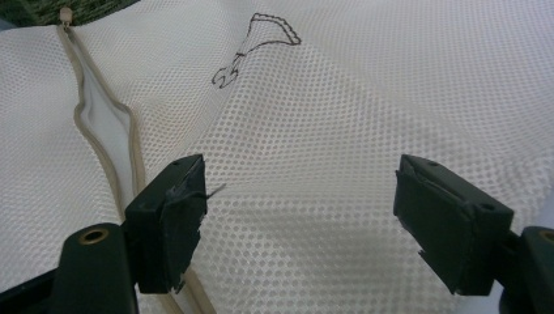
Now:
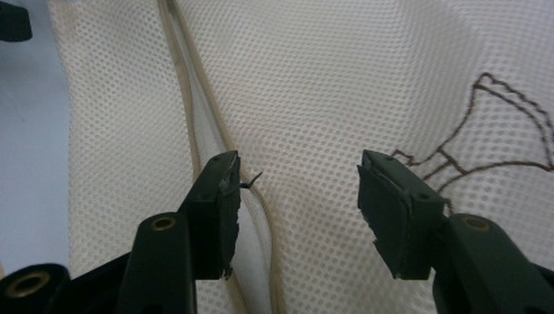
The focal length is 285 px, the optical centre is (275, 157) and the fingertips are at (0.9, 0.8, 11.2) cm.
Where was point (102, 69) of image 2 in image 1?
[12, 72]
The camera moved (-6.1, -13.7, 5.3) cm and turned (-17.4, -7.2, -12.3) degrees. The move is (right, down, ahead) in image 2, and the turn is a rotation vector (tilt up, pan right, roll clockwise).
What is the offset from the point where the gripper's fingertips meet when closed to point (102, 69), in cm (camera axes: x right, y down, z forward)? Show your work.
Match in image 1: (12, 72)
Lens distortion: small
Without the rotation = (12, 72) rotated by (17.4, 7.2, 12.3) degrees = (67, -77)
Parallax in y = -77 − 69 = -146 px
Pixels from centre = -77 − 157 = -234 px
Depth = (focal length × move down − pixels from centre × move ahead) ÷ parallax = (285 × (-13.7) − (-234) × 5.3) ÷ (-146) = (-3904.5 − (-1240.2)) ÷ (-146) = -2664.3 ÷ (-146) = 18.2 cm
Right of the camera ≈ -11.2 cm
Down from the camera ≈ -5.7 cm
From the fingertips = (right, down, depth) − fingertips = (-11.2, -5.7, 18.2) − (0.9, 0.8, 11.2) = (-12.1, -6.5, 7.0) cm
Is that point where the fingertips would close? no
